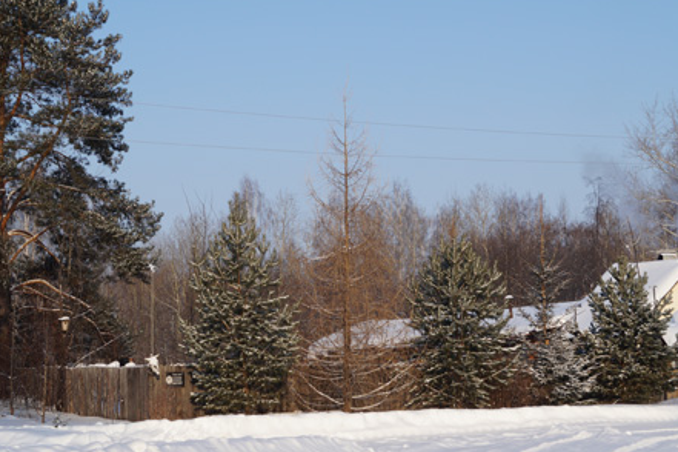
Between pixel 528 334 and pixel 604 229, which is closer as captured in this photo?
pixel 528 334

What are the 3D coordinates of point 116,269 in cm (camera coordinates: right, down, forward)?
(-779, 154, 3027)

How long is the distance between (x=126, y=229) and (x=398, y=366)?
10712 mm

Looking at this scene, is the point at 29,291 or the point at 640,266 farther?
the point at 640,266

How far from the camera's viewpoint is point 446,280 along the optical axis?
3059cm

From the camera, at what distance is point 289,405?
27.4 meters

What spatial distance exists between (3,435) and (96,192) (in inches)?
489

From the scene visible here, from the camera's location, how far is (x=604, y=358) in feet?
109

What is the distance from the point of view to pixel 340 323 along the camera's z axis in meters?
27.9

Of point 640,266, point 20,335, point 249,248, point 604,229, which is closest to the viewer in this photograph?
point 249,248

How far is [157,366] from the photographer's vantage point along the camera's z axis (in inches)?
1040

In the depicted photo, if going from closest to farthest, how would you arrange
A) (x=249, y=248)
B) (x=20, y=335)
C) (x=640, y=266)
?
(x=249, y=248), (x=20, y=335), (x=640, y=266)

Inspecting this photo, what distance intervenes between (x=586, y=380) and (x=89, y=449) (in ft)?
85.0

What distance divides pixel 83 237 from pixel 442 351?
13187 mm

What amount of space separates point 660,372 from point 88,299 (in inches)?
890

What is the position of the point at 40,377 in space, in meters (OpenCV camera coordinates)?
(-10.36, 5.28, 30.20)

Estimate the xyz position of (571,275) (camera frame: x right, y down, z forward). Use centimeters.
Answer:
(1965, 423, 7104)

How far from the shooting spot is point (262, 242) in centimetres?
2769

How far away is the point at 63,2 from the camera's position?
31.2m

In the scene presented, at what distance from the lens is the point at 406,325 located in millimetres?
30559

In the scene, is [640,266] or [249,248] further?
[640,266]

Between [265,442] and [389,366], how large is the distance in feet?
50.0

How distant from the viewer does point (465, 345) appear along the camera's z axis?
29.9m
